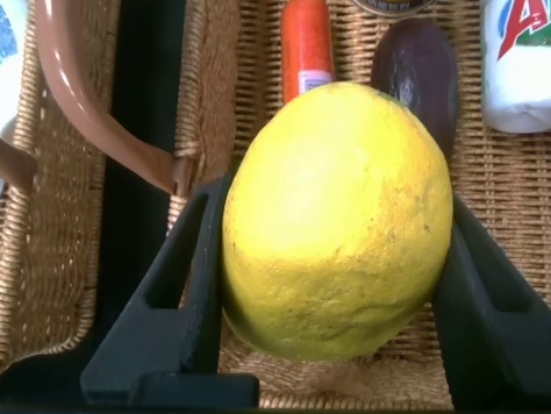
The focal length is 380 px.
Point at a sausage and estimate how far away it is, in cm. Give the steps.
Location: (306, 42)
Opposite edges: (283, 49), (330, 48)
Apparent size = sqrt((330 - 283)**2 + (49 - 48)**2) = 47 px
Actual size ~ 2.6 cm
Depth = focal length * actual size / apparent size = 380 * 2.6 / 47 = 21.0 cm
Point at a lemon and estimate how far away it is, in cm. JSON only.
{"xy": [330, 222], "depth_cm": 8.5}
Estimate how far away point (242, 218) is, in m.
0.096
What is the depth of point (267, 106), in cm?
22.4
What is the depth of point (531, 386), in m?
0.070
